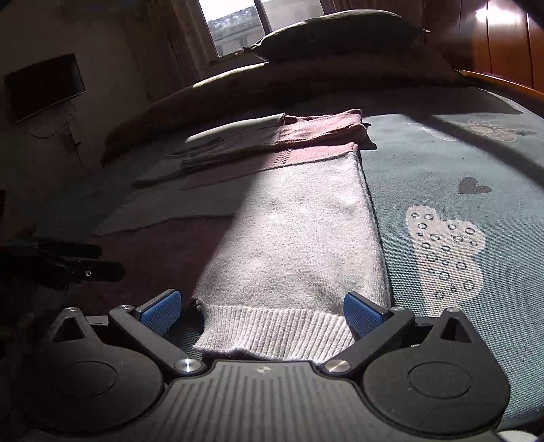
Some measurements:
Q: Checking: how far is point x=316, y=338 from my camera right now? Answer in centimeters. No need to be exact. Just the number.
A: 14
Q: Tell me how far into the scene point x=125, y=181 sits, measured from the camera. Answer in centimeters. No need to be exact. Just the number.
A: 63
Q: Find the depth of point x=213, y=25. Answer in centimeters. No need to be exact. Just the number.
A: 207
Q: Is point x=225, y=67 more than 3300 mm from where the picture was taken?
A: No
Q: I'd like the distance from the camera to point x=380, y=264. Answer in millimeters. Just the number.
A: 164
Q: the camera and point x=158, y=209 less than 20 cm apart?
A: No
